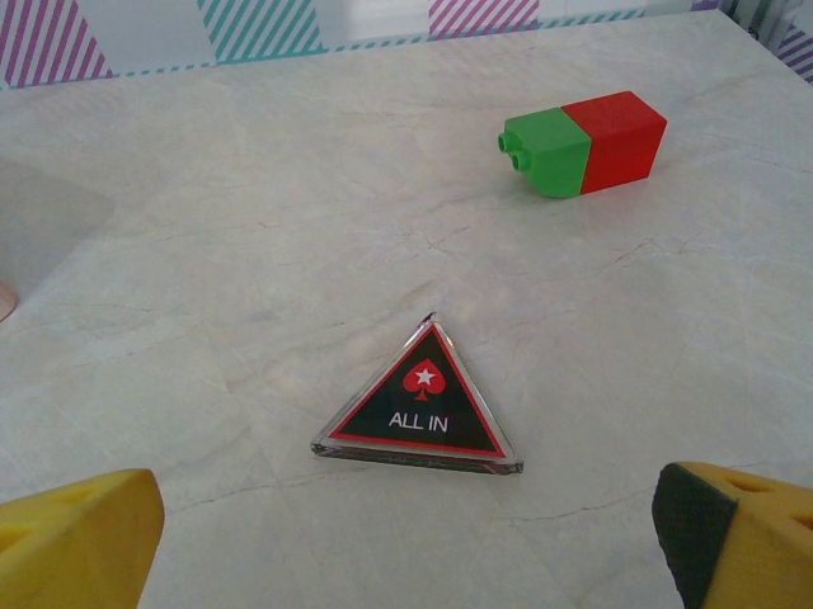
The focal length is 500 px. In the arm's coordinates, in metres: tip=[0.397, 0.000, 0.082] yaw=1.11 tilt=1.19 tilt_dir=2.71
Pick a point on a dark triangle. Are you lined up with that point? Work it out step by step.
Dark triangle: at (419, 406)
Spot straight below the gripper: (424, 584)
Gap right in the picture ≈ 0.001 m
Gap up in the picture ≈ 0.053 m
Picture right, in the arm's axes = (cos(yaw), sin(yaw)) = (cos(1.11), sin(1.11)) = (0.445, 0.896)
Picture up, in the arm's axes = (-sin(yaw), cos(yaw)) = (-0.896, 0.445)
Move = gap right × picture right + gap up × picture up = 0.001 × (0.445, 0.896) + 0.053 × (-0.896, 0.445) = (-0.047, 0.024) m
New position = tip + move = (0.397, 0.000) + (-0.047, 0.024) = (0.350, 0.024) m
Distance to move = √((-0.047)² + 0.024²) = 0.053 m
Lined up (within 0.02 m)? 0.053 ≥ 0.02, so no
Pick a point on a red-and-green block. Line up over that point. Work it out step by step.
Red-and-green block: at (584, 142)
Spot straight below the gripper: (424, 584)
Gap right in the picture ≈ 0.080 m
Gap up in the picture ≈ 0.170 m
Picture right, in the arm's axes = (cos(yaw), sin(yaw)) = (cos(1.11), sin(1.11)) = (0.445, 0.896)
Picture up, in the arm's axes = (-sin(yaw), cos(yaw)) = (-0.896, 0.445)
Move = gap right × picture right + gap up × picture up = 0.080 × (0.445, 0.896) + 0.170 × (-0.896, 0.445) = (-0.117, 0.147) m
New position = tip + move = (0.397, 0.000) + (-0.117, 0.147) = (0.280, 0.147) m
Distance to move = √((-0.117)² + 0.147²) = 0.188 m
Lined up to begin with (within 0.02 m)? 0.188 ≥ 0.02, so no
